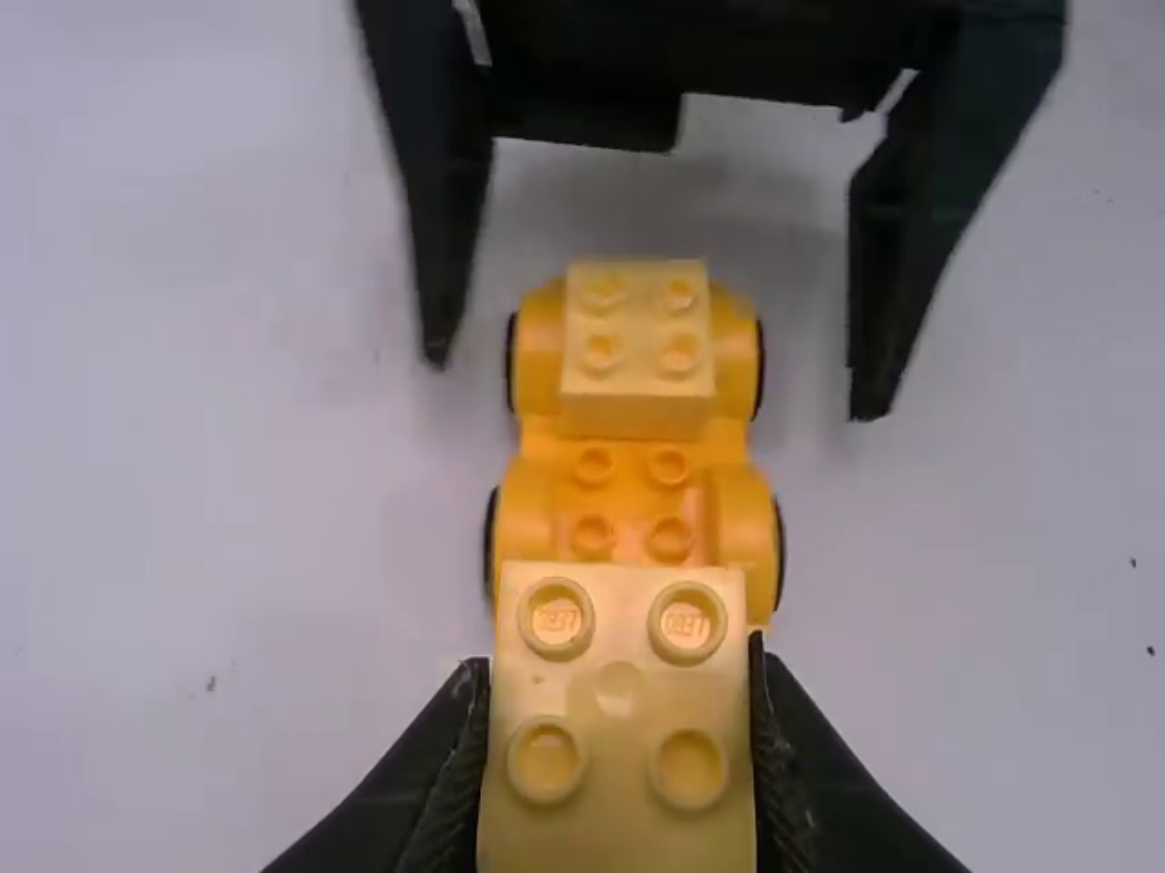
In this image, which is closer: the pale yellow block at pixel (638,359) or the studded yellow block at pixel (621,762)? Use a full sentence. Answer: Comparing how far the pale yellow block at pixel (638,359) and the studded yellow block at pixel (621,762) are from the camera, the nearer is the studded yellow block.
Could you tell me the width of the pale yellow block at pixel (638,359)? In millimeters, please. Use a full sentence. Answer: The breadth of the pale yellow block at pixel (638,359) is about 30 mm.
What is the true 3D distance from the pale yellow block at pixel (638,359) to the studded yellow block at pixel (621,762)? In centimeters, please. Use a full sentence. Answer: The 3D distance between the pale yellow block at pixel (638,359) and the studded yellow block at pixel (621,762) comes to 8.4 cm.
